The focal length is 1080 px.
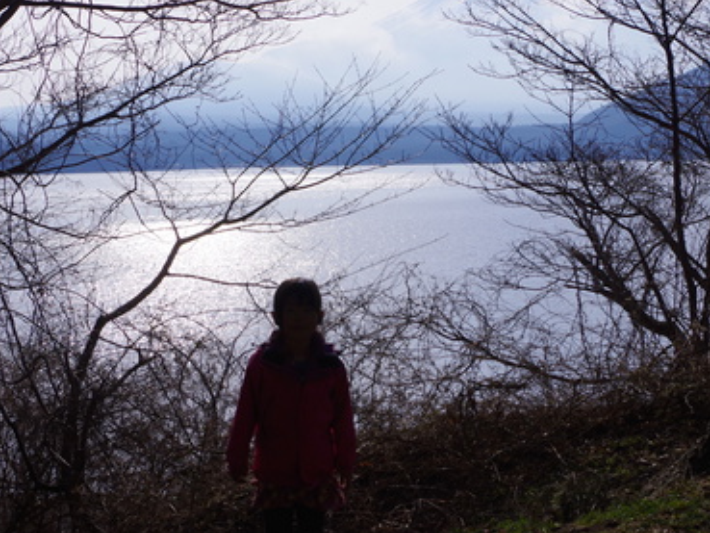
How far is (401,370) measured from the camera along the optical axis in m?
8.44

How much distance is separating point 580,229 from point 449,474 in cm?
621

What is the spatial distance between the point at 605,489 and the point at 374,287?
14.0ft

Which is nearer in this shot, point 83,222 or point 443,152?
point 83,222

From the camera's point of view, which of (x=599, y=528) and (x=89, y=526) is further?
(x=89, y=526)

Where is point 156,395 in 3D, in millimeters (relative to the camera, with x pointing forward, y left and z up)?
(7954, 1454, -943)

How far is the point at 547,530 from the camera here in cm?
524

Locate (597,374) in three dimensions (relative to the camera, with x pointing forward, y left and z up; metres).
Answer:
(8.05, -1.80, -0.80)

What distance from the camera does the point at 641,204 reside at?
38.4 ft

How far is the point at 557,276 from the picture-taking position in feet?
39.0

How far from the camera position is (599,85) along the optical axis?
1137 cm

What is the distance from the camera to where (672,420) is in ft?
22.4

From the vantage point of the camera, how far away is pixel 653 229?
1174 centimetres

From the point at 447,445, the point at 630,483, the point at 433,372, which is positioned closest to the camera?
the point at 630,483

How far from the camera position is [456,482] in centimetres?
641

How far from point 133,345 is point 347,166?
2640 mm

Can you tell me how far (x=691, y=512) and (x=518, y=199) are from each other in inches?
314

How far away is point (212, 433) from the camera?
749 centimetres

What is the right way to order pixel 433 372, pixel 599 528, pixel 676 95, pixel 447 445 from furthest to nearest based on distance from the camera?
pixel 676 95 → pixel 433 372 → pixel 447 445 → pixel 599 528

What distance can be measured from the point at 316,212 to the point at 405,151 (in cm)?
95

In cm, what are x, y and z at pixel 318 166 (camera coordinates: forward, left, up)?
(902, 31, 84)

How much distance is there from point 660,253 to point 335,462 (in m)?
8.20

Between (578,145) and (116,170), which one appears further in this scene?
(578,145)
